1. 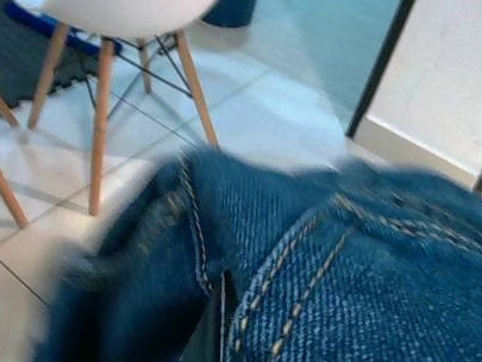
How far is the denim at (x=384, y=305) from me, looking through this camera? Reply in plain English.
Estimated at 9.1 cm.

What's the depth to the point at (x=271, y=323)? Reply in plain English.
The point at (x=271, y=323) sits about 8.1 cm away.

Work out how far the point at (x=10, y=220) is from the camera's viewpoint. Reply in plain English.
Close to 106.0 cm.

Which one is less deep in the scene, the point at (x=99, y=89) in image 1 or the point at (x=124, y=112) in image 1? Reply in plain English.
Closer: the point at (x=99, y=89) in image 1

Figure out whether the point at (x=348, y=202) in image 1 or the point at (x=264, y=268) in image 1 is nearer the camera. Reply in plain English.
Closer: the point at (x=264, y=268) in image 1

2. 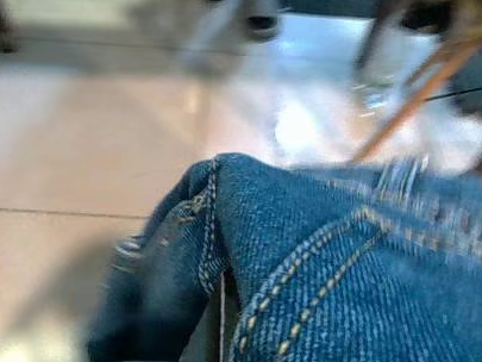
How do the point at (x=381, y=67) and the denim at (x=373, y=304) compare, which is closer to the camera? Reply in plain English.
Closer: the denim at (x=373, y=304)

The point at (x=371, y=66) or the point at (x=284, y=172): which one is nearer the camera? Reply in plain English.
The point at (x=284, y=172) is nearer.

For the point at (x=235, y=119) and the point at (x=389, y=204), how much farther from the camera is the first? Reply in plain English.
Estimated 102.1 cm.

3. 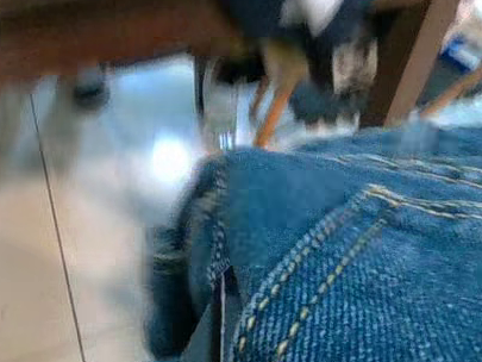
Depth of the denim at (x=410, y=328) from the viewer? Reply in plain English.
8.3 cm.

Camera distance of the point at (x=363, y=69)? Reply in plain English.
Maybe 64.6 cm.

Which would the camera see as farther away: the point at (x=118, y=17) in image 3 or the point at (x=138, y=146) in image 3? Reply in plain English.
The point at (x=138, y=146) in image 3.

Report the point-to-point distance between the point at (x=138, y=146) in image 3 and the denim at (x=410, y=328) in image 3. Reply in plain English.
About 114.8 cm apart.

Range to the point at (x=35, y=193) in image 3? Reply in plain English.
106.3 cm, roughly.

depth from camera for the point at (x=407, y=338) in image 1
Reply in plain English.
It's 8.3 cm away.

